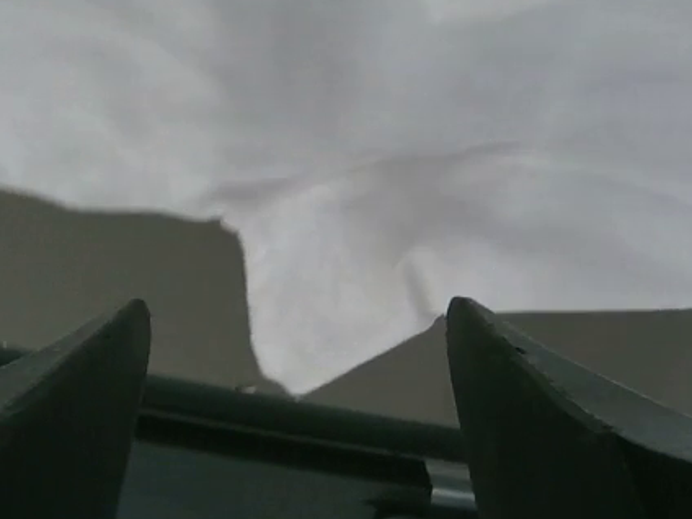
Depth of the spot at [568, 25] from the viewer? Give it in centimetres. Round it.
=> 21cm
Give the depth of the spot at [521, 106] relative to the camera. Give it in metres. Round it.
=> 0.22m
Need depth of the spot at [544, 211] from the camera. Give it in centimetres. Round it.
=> 24cm
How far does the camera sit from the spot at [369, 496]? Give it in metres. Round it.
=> 0.32m
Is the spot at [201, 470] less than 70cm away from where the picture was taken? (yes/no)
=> yes
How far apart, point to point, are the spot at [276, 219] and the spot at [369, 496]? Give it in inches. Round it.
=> 6in
